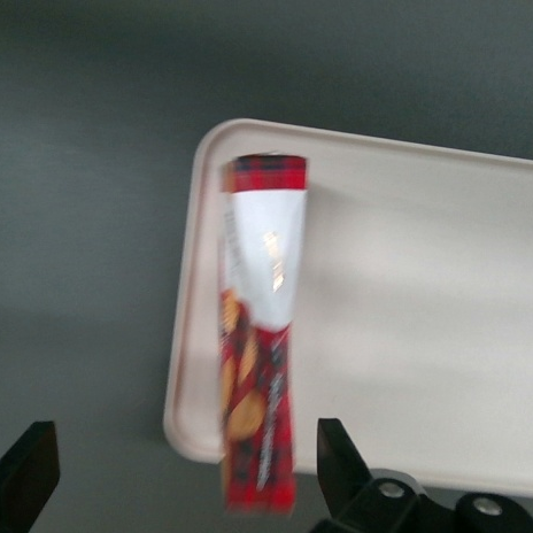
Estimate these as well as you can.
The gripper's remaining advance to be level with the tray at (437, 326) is 18.6 cm.
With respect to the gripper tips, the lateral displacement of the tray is 18.7 cm to the right.
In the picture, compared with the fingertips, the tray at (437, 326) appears higher.
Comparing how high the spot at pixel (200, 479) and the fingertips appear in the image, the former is lower.
